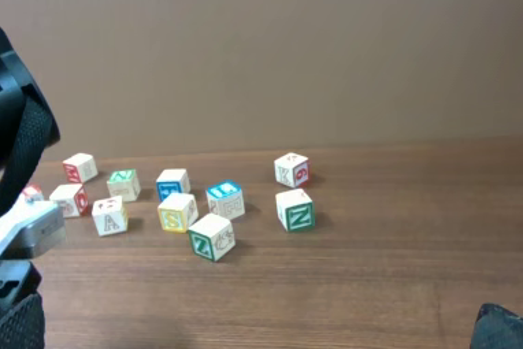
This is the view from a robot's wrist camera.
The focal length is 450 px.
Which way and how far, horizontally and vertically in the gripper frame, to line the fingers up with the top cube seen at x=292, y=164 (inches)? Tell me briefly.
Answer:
You'd move 1.4 inches to the right and 5.9 inches down.
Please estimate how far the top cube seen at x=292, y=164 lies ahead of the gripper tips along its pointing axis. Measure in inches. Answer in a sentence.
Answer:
In the pointing direction, the distance still to close between the jaws and the top cube seen at x=292, y=164 is 15.8 inches.
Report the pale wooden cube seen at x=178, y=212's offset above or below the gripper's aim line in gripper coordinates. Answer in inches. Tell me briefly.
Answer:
You'd move 6.7 inches down.
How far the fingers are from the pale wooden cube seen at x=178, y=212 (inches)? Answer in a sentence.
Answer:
The pale wooden cube seen at x=178, y=212 is located 14.9 inches from the end effector's fingertips.
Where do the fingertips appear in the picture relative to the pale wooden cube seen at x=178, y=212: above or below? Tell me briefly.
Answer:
The fingertips appear below the pale wooden cube seen at x=178, y=212 in the picture.
